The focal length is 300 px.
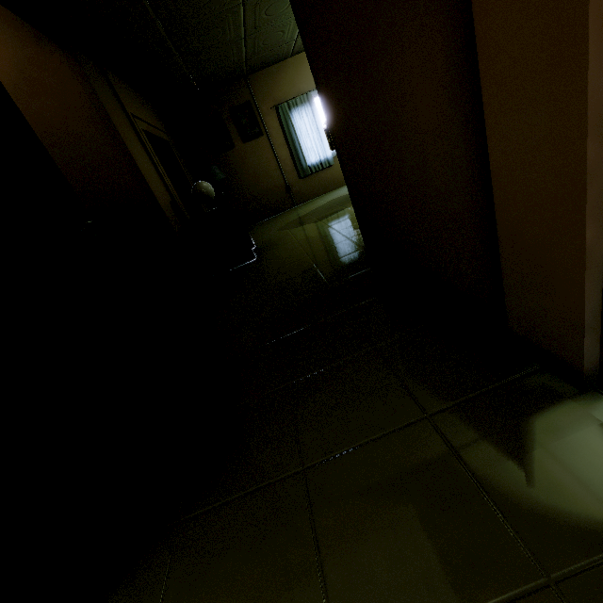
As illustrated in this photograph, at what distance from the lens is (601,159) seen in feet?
2.24

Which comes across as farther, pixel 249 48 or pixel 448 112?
pixel 249 48

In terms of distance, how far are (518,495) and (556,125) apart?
94 centimetres

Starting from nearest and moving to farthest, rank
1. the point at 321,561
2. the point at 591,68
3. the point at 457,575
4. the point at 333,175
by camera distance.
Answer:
the point at 591,68 < the point at 457,575 < the point at 321,561 < the point at 333,175

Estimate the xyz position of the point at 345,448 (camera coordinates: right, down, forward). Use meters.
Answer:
(0.16, 0.55, 1.13)

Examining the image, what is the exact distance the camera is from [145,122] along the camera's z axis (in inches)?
182

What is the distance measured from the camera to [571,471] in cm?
81

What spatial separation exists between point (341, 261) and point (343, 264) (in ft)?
0.30

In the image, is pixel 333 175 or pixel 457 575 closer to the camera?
pixel 457 575

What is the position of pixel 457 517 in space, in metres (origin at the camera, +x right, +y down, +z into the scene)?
(0.42, 0.58, 0.81)

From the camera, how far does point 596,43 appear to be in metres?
0.59

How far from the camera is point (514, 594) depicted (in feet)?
2.16

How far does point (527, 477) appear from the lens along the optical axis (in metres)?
0.83

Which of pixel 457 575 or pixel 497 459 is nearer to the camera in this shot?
pixel 457 575

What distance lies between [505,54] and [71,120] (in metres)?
4.13

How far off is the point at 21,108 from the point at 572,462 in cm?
500

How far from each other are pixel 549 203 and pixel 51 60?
4472 millimetres

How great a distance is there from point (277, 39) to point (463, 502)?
21.8ft

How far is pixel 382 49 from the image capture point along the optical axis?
1334 mm

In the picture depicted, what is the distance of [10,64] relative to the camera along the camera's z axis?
302 cm

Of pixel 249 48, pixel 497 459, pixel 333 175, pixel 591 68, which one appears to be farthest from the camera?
pixel 333 175

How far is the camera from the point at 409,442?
1.05 meters

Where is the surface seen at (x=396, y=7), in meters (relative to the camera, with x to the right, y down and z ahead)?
(0.36, -1.11, 1.14)
